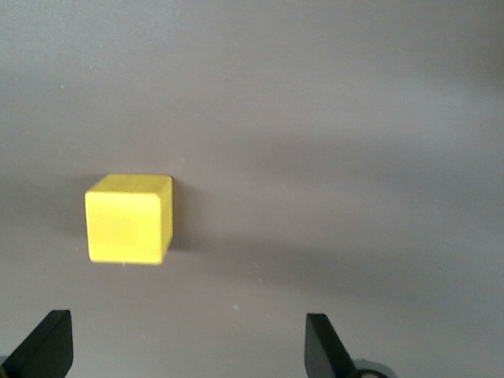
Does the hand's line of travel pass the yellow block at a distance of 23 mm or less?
No

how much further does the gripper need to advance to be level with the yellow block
Around 100 mm

